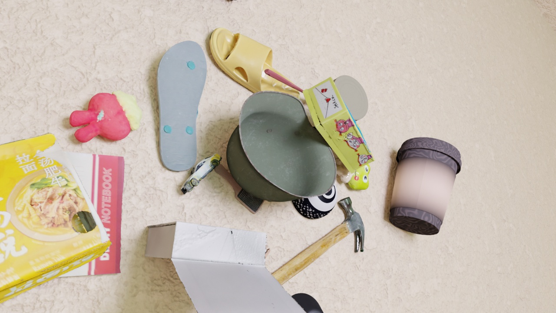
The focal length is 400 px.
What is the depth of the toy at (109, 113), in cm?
72.3
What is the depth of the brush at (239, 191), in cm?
85.5
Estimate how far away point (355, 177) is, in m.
1.013
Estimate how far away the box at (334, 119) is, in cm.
93.5
